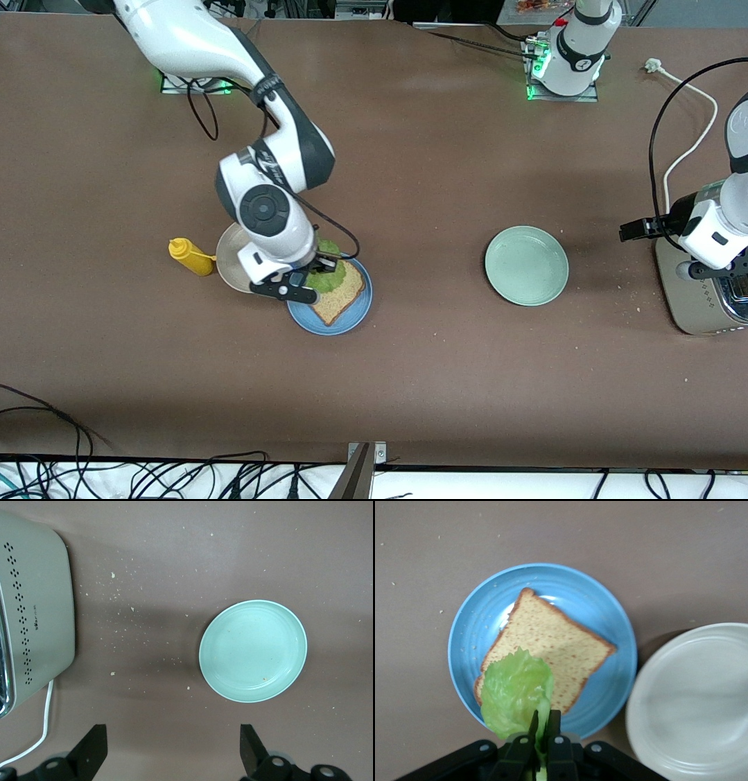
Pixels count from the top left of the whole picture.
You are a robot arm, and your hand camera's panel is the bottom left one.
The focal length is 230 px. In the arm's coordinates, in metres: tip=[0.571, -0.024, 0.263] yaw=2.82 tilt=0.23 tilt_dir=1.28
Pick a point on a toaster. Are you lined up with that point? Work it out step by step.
Toaster: pixel (35, 617)
Going straight down, the gripper lands at: (181, 631)
Error right in the image ≈ -0.182 m
Error up in the image ≈ 0.058 m
Image right, in the arm's axes = (cos(yaw), sin(yaw)) = (cos(2.82), sin(2.82)) = (-0.949, 0.316)
Image up, in the arm's axes = (-sin(yaw), cos(yaw)) = (-0.316, -0.949)
Move = error right * image right + error up * image up = -0.182 * (-0.949, 0.316) + 0.058 * (-0.316, -0.949) = (0.154, -0.113) m
New position = tip + move = (0.571, -0.024) + (0.154, -0.113) = (0.725, -0.137) m
Length of the move = sqrt(0.154^2 + (-0.113)^2) = 0.191 m
Lined up (within 0.02 m)? 0.191 >= 0.02, so no
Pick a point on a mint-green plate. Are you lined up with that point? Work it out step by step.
Mint-green plate: pixel (253, 649)
Going straight down, the gripper lands at: (181, 631)
Error right in the image ≈ 0.136 m
Error up in the image ≈ -0.037 m
Image right, in the arm's axes = (cos(yaw), sin(yaw)) = (cos(2.82), sin(2.82)) = (-0.949, 0.316)
Image up, in the arm's axes = (-sin(yaw), cos(yaw)) = (-0.316, -0.949)
Move = error right * image right + error up * image up = 0.136 * (-0.949, 0.316) + (-0.037) * (-0.316, -0.949) = (-0.117, 0.078) m
New position = tip + move = (0.571, -0.024) + (-0.117, 0.078) = (0.454, 0.054) m
Length of the move = sqrt((-0.117)^2 + 0.078^2) = 0.141 m
Lined up (within 0.02 m)? 0.141 >= 0.02, so no
